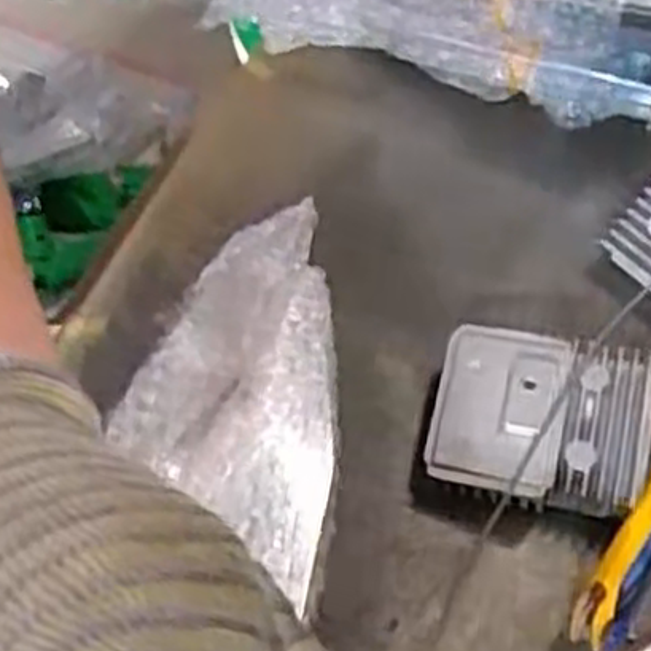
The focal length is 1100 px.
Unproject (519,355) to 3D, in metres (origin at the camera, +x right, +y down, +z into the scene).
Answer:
(0.053, 0.008, 0.303)

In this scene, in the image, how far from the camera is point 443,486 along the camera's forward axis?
297 mm

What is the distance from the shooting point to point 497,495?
295 mm

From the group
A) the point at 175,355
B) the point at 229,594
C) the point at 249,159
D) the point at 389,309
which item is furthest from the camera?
the point at 249,159

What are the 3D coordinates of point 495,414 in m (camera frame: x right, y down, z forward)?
(0.045, 0.023, 0.295)

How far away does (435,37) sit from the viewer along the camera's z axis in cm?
36.2

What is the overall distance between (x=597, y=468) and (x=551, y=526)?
0.020 meters

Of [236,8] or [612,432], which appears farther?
[236,8]

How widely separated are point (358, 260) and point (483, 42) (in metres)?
0.087

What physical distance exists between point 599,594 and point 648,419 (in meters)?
0.058

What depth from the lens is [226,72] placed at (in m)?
0.387

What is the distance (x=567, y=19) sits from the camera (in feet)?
1.094

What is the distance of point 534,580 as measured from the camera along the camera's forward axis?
29.1cm

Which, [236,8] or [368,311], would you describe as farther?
[236,8]

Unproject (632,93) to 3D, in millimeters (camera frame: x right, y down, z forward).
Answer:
(99, -75, 352)

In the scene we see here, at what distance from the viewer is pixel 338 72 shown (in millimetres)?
382

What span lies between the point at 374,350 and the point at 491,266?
0.045 meters

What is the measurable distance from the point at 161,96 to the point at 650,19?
1084 mm

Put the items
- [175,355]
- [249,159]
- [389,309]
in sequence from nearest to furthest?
[175,355] < [389,309] < [249,159]

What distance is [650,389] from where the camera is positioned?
12.19 inches

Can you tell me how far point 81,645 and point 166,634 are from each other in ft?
0.042

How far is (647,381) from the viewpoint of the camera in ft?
1.015

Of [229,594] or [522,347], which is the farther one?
[522,347]
